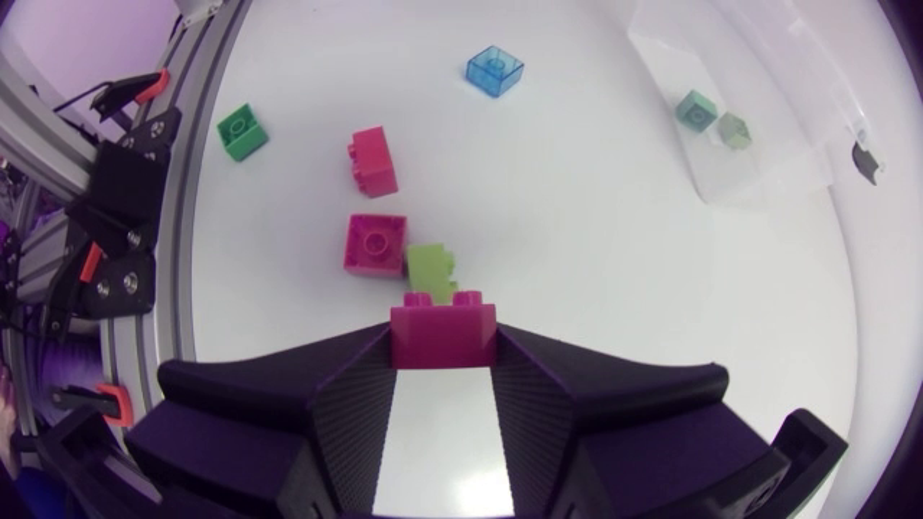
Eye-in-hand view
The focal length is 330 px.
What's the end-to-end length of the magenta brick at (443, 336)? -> 1.2 in
